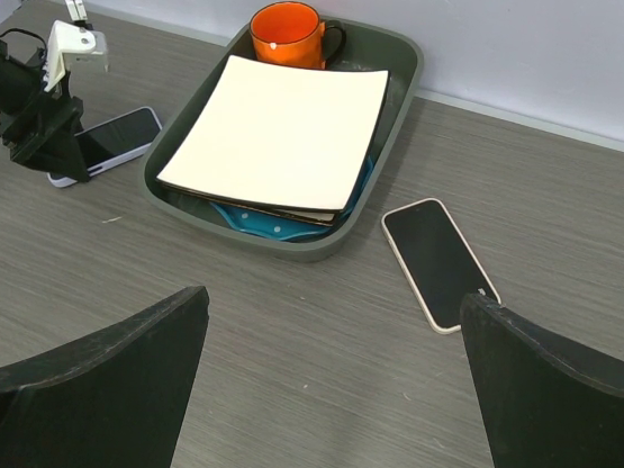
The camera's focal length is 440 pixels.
Q: Guess how far the phone at (x=442, y=267) is from the lens. (in inches) Tell me briefly.
A: 18.3 inches or so.
Q: How much do the fingers need to go left or right to get in line with the phone at (x=442, y=267)? (in inches) Tell me briefly.
A: That's 4.3 inches right.
